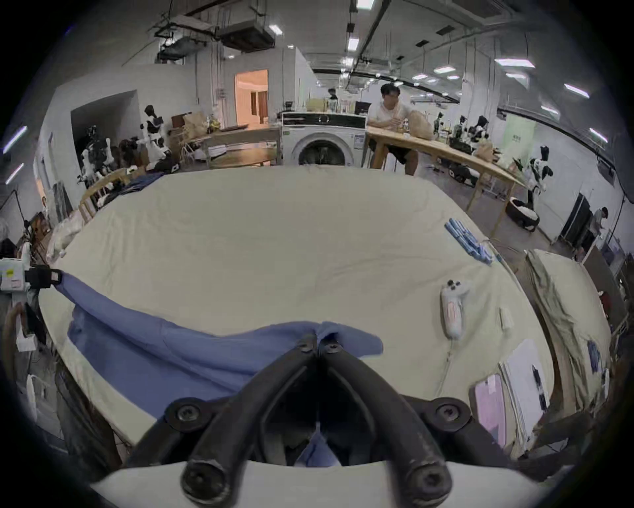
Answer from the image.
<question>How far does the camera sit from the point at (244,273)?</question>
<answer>14.1 in.</answer>
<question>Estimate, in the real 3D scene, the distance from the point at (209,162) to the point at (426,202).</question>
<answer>75.3 in.</answer>
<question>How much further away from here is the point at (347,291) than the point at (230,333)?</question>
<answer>2.9 in.</answer>
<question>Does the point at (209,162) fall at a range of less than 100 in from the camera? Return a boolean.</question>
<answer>True</answer>
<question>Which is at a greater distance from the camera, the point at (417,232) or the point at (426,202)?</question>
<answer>The point at (426,202).</answer>
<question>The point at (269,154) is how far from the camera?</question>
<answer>62.5 in.</answer>
